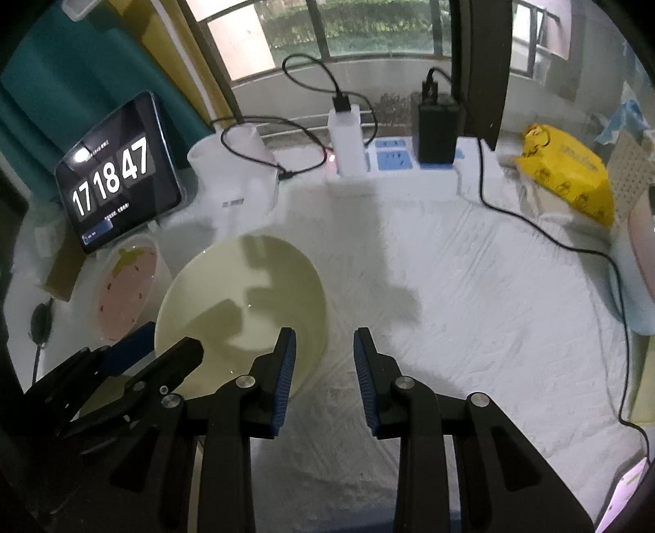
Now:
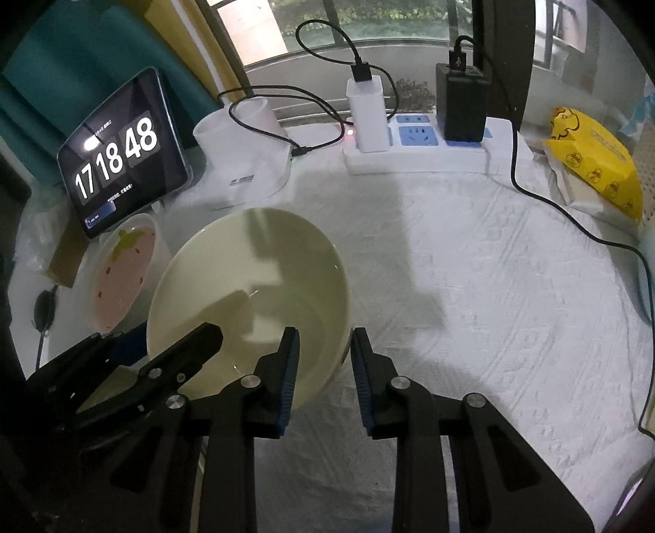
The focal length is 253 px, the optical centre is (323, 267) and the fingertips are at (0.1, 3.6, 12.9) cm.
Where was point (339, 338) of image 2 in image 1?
[322, 346]
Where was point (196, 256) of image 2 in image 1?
[196, 275]
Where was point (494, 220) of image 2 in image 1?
[464, 236]
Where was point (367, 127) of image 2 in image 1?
[346, 154]
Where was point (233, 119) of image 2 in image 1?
[224, 146]
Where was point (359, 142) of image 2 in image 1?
[339, 168]
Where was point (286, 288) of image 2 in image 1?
[276, 304]
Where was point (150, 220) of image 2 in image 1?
[150, 240]
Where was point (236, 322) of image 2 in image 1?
[230, 334]
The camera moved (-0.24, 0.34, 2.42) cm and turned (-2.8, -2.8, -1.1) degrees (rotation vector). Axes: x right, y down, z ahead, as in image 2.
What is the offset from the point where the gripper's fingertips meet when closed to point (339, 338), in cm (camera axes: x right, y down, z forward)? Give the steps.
In image 1: (322, 346)
Lens distortion: small
With the camera's turn undone = (322, 346) rotated by (2.8, 2.8, 1.1) degrees = (333, 333)
Parallax in x = 333 - 339 = -6 px, too small to triangulate
Estimated depth: about 11.8 cm
Right of the camera = (x - centre x) * depth / focal length = (339 - 323) * 11.8 / 253 = 0.7 cm
Down from the camera = (y - centre y) * depth / focal length = (338 - 267) * 11.8 / 253 = 3.3 cm
Offset = (right, down, depth) - fingertips = (0.7, 3.3, 11.8) - (0.1, 3.6, 12.9) = (0.6, -0.3, -1.1) cm
Is that point where the fingertips would close? yes
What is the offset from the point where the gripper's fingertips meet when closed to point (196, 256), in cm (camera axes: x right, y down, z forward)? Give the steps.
In image 1: (196, 275)
Lens distortion: small
With the camera's turn undone = (196, 275) rotated by (2.8, 2.8, 1.1) degrees = (211, 260)
Parallax in x = 211 - 196 = 15 px
Pixels from centre = 211 - 323 = -112 px
Depth = (focal length * move right - pixels from centre * move ahead) / parallax = (253 * (-0.24) - (-112) * 2.42) / 15 = (-60.72 - (-271.04)) / 15 = 210.32 / 15 = 14.0 cm
Right of the camera: about -7.8 cm
Down from the camera: about -0.7 cm
Offset = (right, down, depth) - fingertips = (-7.8, -0.7, 14.0) - (0.1, 3.6, 12.9) = (-7.9, -4.3, 1.1) cm
Is that point where the fingertips would close? no
